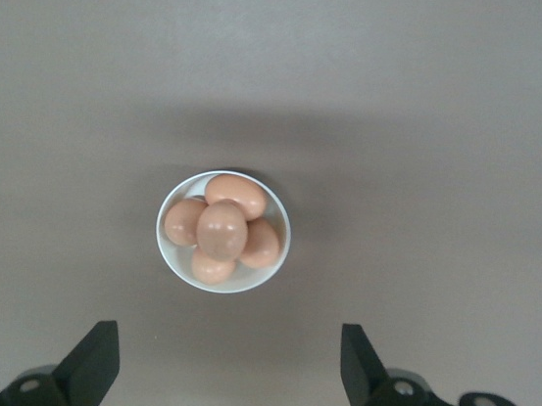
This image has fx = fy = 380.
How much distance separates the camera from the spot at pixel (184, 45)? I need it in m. It's 0.325 meters away.
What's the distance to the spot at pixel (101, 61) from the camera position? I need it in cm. Around 32.8 centimeters.
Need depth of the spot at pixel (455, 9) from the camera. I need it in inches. I'd estimate 12.7 inches.
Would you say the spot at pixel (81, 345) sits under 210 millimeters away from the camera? yes
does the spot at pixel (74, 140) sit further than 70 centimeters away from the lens no
